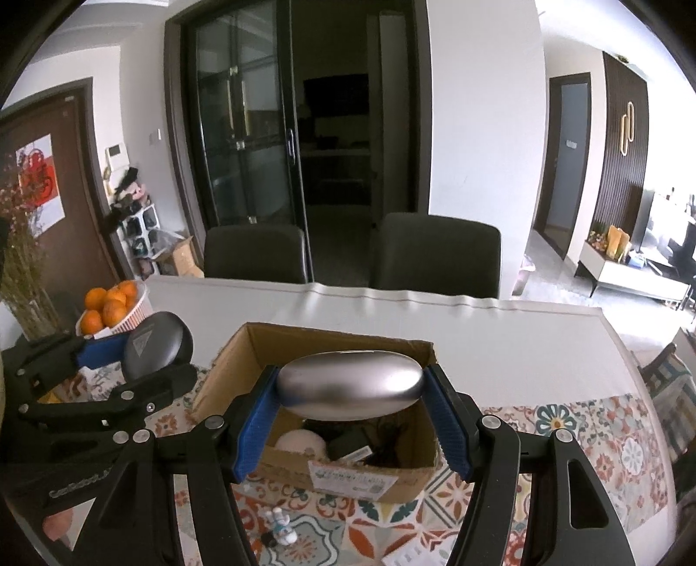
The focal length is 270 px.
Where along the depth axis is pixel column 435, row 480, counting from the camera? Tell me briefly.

Depth: 28.4 centimeters.

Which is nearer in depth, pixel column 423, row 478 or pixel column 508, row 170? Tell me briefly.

Going with pixel column 423, row 478.

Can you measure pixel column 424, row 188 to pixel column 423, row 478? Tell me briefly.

I'd say 130.7 centimeters.

